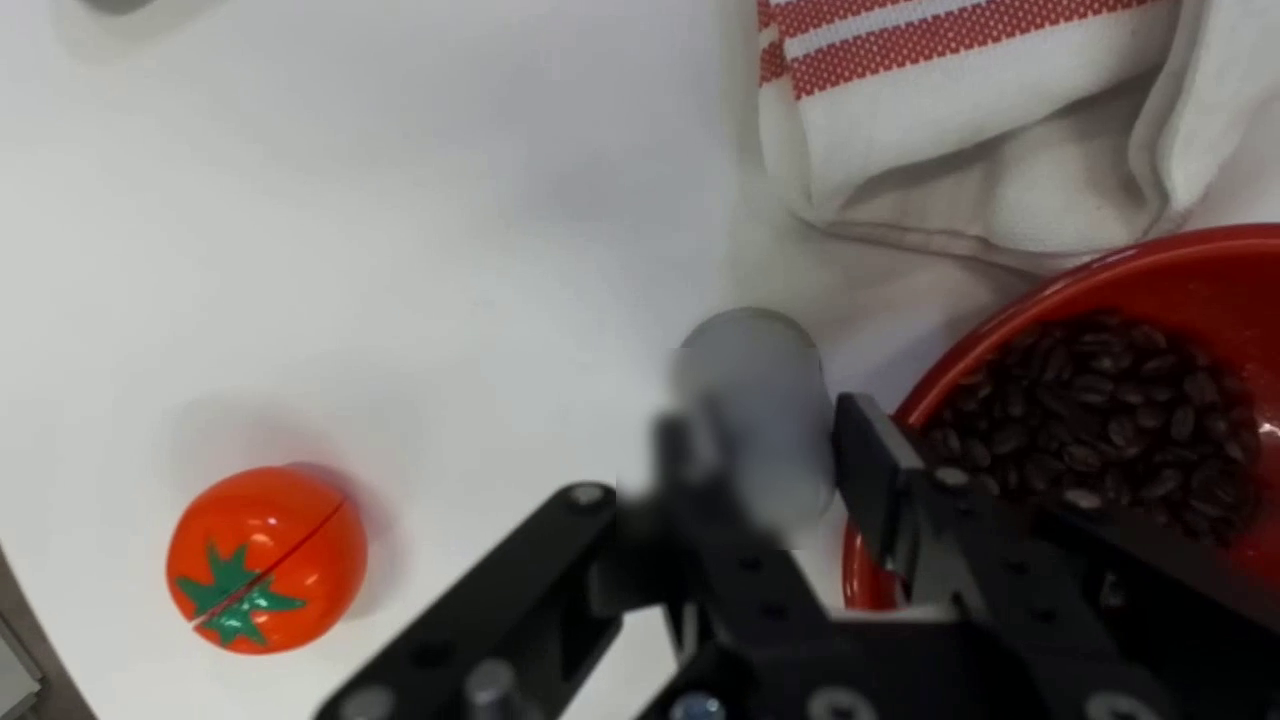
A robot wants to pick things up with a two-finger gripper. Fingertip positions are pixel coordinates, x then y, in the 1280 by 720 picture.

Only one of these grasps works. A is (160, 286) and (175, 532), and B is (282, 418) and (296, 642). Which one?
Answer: B

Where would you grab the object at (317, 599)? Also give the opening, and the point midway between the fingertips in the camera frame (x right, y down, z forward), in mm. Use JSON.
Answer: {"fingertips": [[194, 457], [383, 614]], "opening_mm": 81, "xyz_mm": [-116, 59, 245]}

